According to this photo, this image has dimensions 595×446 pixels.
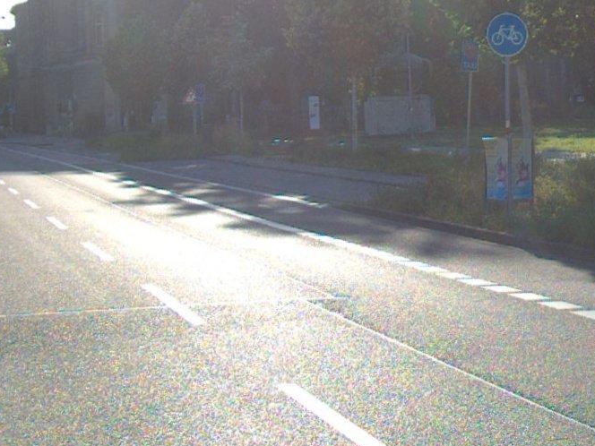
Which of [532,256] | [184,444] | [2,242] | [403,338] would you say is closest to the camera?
[184,444]

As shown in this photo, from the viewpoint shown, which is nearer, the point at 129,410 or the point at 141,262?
the point at 129,410

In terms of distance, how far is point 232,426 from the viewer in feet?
26.0

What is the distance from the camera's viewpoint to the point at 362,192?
1222 inches

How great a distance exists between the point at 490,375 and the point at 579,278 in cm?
564

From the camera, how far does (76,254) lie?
18921 millimetres

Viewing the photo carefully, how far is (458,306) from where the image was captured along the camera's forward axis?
12.7 metres

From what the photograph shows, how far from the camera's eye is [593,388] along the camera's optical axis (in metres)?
8.63

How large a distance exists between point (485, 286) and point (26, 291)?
14.6ft

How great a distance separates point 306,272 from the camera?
612 inches

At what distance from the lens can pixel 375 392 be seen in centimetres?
873

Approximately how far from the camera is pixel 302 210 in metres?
26.7

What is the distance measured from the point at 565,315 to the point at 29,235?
12.1m

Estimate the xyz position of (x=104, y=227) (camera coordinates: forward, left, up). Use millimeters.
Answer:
(23443, 2980, -54)

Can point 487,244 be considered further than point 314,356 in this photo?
Yes

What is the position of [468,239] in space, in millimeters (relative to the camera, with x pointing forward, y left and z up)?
(19854, -2326, -232)

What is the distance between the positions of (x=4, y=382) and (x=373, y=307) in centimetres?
397

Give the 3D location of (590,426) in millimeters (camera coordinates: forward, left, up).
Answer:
(7571, -1533, -1029)

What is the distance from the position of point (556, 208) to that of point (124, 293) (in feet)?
22.6

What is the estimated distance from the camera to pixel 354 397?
8.63 m

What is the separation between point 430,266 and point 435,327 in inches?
187

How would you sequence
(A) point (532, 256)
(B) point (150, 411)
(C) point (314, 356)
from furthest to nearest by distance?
(A) point (532, 256)
(C) point (314, 356)
(B) point (150, 411)

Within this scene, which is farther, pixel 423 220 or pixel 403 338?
pixel 423 220
